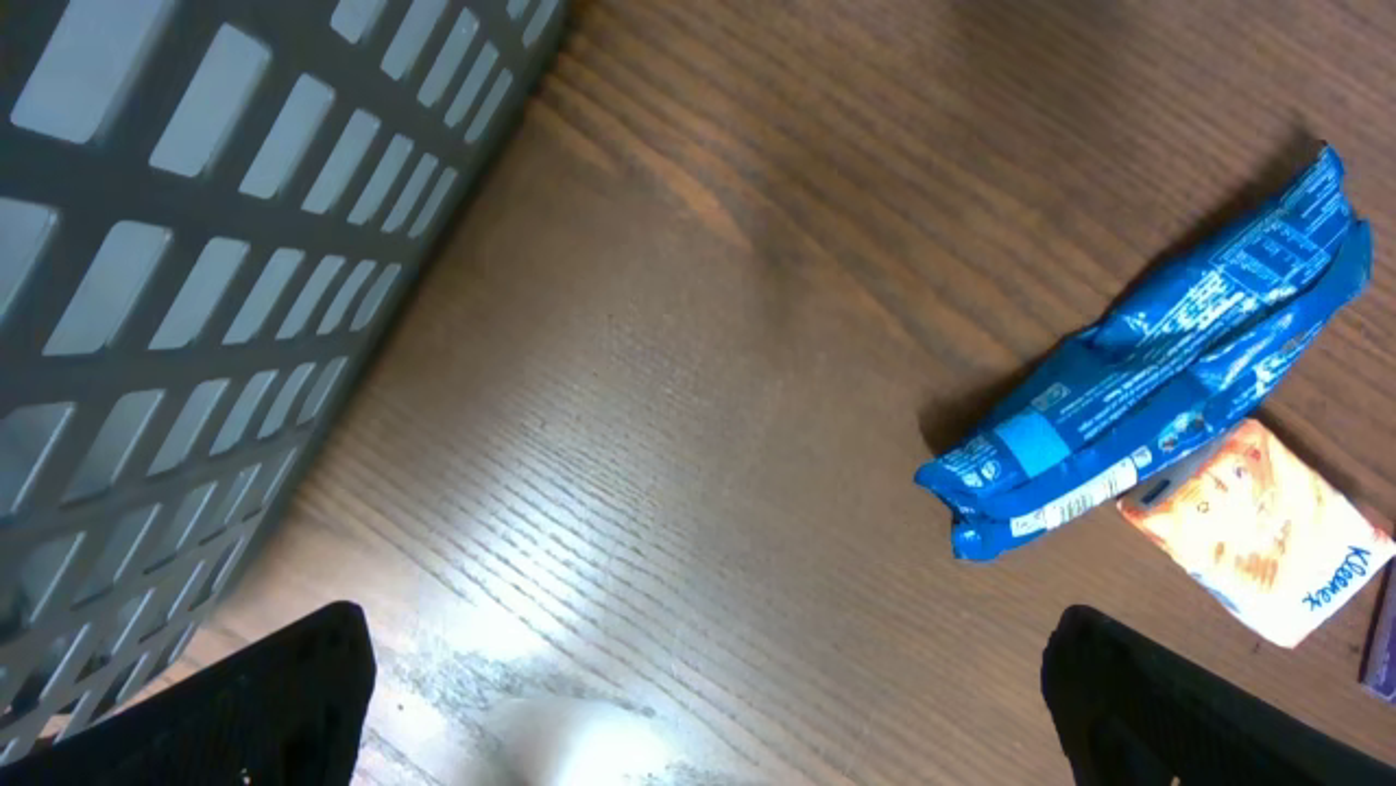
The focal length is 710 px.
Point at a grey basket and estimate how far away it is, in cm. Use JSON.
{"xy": [249, 140], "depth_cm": 13.2}
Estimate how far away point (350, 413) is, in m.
0.29
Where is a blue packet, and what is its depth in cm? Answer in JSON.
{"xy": [1146, 385], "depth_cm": 25.5}
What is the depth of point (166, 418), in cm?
15.8
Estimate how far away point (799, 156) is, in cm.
27.7
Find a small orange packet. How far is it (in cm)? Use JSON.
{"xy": [1268, 536], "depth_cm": 25.1}
